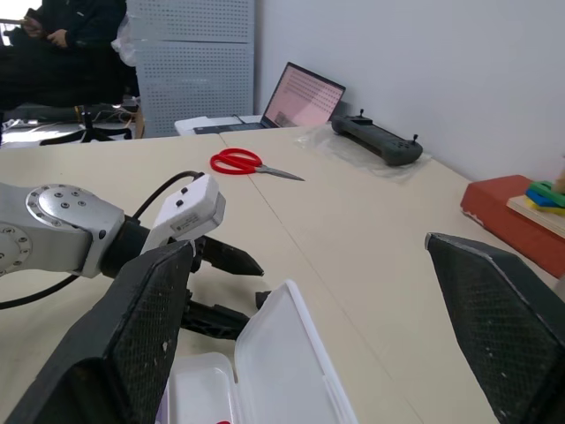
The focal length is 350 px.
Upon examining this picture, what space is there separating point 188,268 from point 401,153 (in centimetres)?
62.6

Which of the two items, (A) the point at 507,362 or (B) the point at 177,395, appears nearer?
(A) the point at 507,362

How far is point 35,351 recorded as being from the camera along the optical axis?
0.28m

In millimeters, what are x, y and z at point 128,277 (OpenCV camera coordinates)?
(-32, 14, 74)

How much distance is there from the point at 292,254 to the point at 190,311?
172mm

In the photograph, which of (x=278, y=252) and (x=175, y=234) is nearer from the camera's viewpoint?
(x=175, y=234)

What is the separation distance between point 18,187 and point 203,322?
0.542 feet

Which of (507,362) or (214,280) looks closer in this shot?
(507,362)

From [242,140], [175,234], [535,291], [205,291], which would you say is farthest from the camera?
[242,140]

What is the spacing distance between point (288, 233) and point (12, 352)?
11.92 inches

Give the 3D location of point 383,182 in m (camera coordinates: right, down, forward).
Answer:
(0.185, -0.052, 0.612)

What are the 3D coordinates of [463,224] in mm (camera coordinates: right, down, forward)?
(278, 19, 519)

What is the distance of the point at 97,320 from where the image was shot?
0.204ft

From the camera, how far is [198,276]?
371mm

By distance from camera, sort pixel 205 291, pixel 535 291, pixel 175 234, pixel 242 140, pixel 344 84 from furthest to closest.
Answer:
pixel 344 84
pixel 242 140
pixel 205 291
pixel 175 234
pixel 535 291

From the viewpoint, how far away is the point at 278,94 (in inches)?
45.75

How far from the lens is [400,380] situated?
0.962 feet

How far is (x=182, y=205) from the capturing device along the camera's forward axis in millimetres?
243

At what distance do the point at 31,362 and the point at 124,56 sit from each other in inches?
54.99

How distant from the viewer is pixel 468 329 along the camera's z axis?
8.1cm

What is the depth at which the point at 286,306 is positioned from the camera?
24.2cm

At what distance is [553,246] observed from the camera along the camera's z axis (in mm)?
425

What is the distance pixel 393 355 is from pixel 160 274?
0.29m
